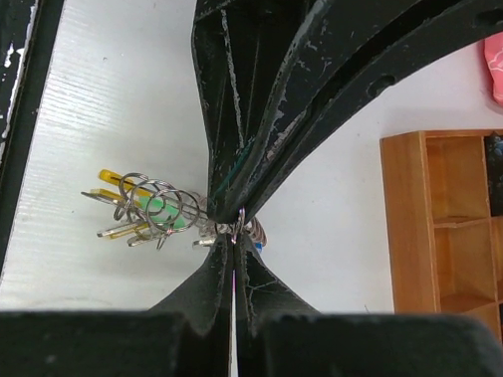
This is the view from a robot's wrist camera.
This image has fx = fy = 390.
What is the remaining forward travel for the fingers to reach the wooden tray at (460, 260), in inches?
4.9
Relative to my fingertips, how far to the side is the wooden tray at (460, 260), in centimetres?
right 23.6
